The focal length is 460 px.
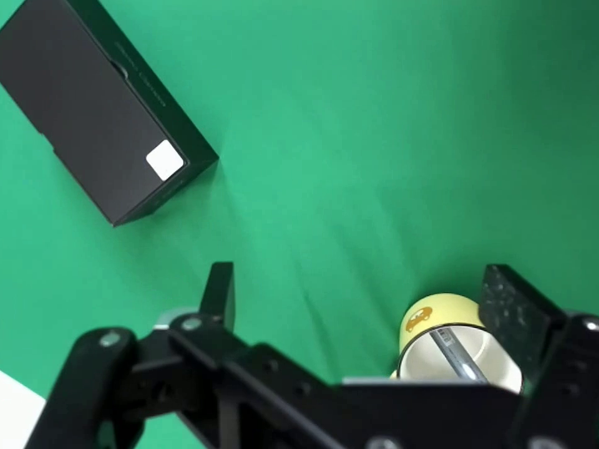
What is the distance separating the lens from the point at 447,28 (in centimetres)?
39.7

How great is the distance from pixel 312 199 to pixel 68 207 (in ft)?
0.91

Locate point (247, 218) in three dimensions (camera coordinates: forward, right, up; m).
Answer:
(0.465, -0.054, 0.006)

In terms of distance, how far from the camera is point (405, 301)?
454mm

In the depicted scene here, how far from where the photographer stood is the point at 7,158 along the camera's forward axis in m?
0.50

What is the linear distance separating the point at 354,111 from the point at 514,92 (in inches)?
5.28

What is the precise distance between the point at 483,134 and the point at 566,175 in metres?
0.08

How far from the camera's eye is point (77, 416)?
8.2 centimetres

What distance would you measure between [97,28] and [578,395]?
441mm

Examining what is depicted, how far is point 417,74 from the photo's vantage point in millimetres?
409

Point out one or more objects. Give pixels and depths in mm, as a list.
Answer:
- cup [447, 310]: 393 mm

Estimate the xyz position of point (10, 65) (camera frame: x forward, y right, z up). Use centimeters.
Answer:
(40.1, -26.1, 14.4)

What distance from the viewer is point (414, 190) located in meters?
0.43

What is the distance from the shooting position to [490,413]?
3.52 inches

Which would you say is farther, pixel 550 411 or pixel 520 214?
pixel 520 214

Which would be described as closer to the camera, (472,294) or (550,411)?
(550,411)

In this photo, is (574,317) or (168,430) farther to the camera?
(168,430)

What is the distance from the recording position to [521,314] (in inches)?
5.43
